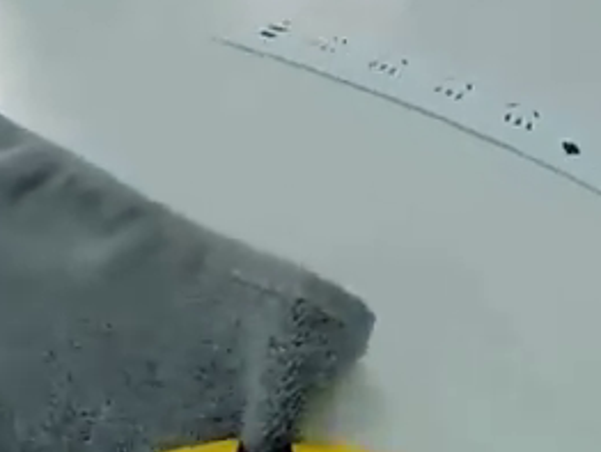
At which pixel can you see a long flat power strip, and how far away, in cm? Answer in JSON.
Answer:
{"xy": [457, 102], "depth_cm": 24.8}

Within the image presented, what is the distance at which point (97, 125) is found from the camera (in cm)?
24.1

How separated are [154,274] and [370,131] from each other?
0.126 meters

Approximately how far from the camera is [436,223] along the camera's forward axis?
0.616ft

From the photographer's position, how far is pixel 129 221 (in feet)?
0.575

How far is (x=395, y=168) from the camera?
0.691ft

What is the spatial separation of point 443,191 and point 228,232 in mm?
92

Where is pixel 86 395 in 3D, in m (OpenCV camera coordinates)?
(-0.062, 0.051, 0.127)

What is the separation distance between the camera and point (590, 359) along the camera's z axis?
143 millimetres

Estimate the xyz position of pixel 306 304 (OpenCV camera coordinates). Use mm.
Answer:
(2, 22, 137)

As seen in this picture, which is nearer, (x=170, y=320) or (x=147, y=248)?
(x=170, y=320)

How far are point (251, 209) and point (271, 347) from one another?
0.077m

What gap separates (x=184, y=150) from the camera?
0.729 ft

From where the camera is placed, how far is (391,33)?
307 millimetres

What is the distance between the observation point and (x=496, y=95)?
0.829 feet

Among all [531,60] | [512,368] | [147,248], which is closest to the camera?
[512,368]

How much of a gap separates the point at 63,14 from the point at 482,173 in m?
0.378

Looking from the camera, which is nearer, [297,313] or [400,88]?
[297,313]

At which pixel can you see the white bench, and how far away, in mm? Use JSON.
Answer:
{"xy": [595, 354], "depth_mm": 145}
